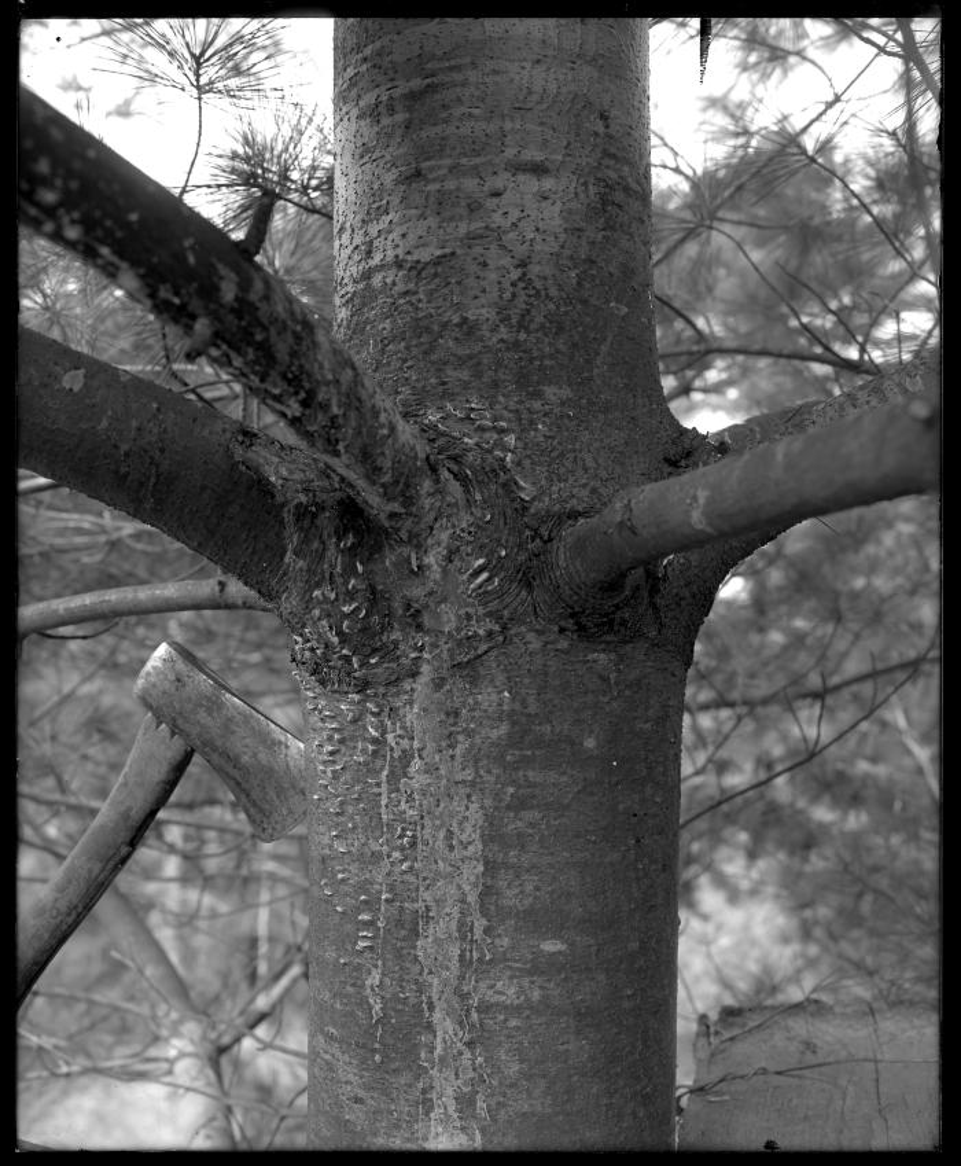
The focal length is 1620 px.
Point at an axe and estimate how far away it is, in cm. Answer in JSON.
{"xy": [151, 786], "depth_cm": 148.3}
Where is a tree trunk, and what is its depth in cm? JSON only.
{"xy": [448, 563], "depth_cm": 109.2}
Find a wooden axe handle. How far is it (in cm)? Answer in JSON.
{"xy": [99, 850], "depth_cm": 148.7}
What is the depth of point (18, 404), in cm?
101.7
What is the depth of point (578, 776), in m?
1.102
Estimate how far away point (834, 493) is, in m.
0.901
